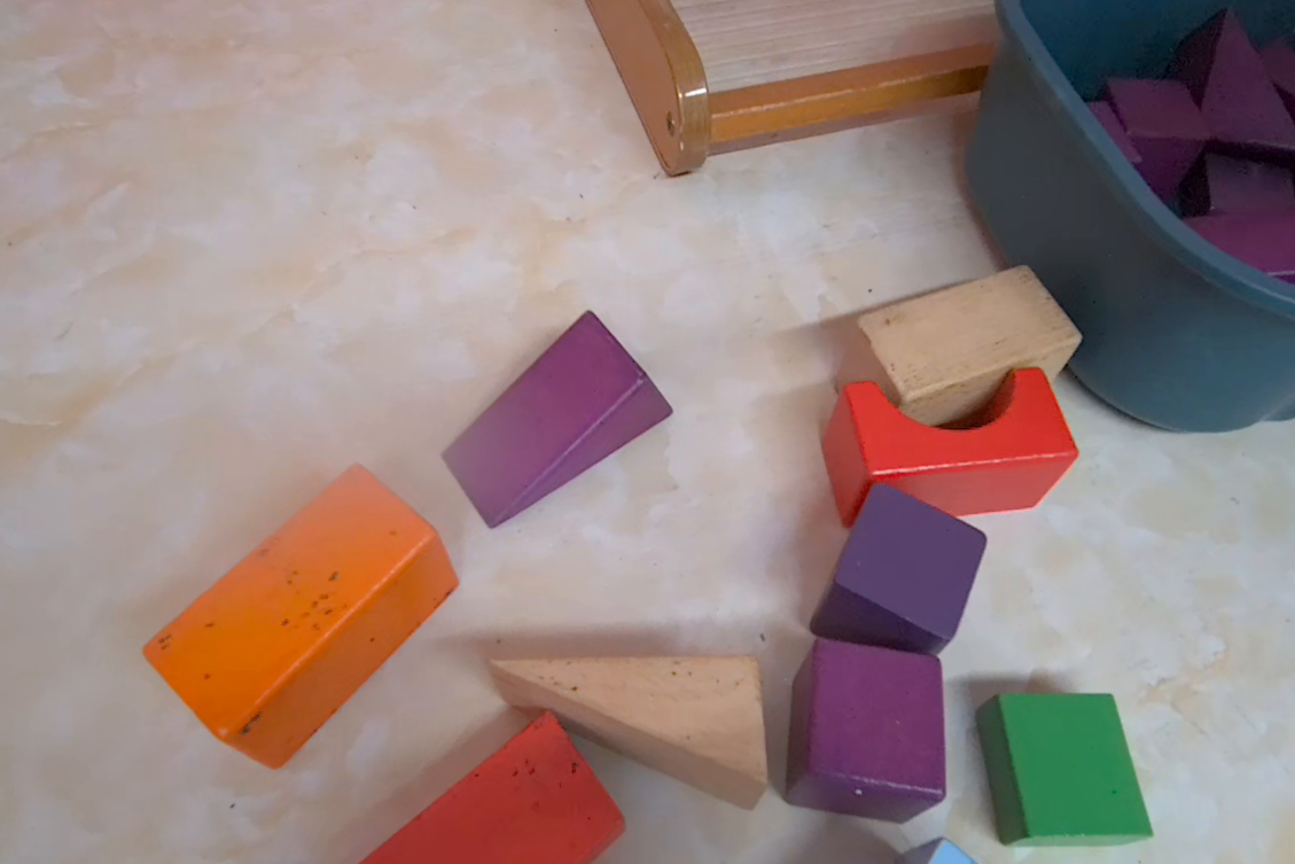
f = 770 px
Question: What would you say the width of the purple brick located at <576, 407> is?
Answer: About 32 millimetres

